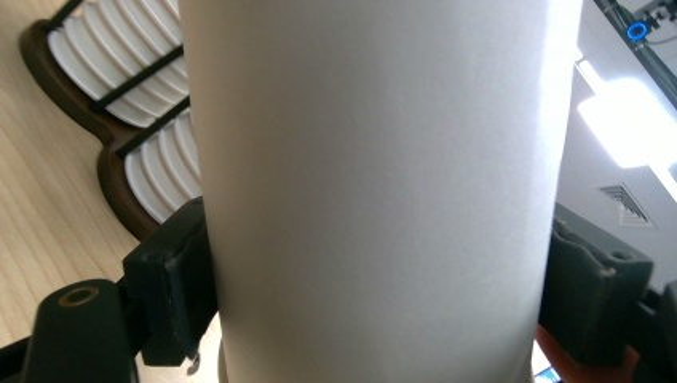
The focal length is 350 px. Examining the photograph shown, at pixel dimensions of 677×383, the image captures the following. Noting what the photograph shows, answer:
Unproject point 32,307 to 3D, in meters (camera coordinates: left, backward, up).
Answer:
(0.128, -0.144, -0.048)

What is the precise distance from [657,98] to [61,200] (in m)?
3.791

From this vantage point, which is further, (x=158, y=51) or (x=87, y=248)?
(x=158, y=51)

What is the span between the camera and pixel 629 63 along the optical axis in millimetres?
2642

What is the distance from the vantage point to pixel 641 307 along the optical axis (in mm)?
62

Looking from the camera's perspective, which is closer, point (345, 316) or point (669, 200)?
point (345, 316)

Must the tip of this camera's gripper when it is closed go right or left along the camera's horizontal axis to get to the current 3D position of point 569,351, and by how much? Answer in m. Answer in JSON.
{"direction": "right", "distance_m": 0.040}

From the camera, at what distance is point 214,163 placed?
0.060 meters

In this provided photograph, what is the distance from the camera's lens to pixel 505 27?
4.7 centimetres

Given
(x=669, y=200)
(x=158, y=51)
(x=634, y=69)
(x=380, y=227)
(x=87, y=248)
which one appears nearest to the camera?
(x=380, y=227)

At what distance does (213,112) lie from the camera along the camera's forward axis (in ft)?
0.186

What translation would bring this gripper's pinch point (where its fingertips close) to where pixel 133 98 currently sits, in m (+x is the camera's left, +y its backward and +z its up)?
(0.154, -0.132, 0.075)

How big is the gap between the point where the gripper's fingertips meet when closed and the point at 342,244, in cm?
5.9

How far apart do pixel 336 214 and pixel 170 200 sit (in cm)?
20.6

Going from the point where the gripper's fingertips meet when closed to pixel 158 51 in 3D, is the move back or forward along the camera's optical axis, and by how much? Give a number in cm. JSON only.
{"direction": "forward", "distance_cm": 11.9}

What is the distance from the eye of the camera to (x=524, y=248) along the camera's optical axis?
6.0cm

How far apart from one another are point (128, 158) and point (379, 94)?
0.783 ft

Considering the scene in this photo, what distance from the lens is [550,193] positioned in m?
0.061

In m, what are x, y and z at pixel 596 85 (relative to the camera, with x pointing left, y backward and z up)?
(-2.070, -2.738, 0.851)

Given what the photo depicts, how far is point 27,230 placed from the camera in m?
0.162

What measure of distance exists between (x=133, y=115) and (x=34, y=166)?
0.085m

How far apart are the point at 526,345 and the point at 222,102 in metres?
0.073

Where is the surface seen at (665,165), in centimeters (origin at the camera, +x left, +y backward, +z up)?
(-278.9, -292.3, 22.8)

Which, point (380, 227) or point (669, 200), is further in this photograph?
point (669, 200)

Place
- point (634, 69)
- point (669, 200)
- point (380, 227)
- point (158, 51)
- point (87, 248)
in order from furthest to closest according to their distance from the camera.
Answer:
point (669, 200), point (634, 69), point (158, 51), point (87, 248), point (380, 227)

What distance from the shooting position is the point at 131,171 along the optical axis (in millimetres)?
229
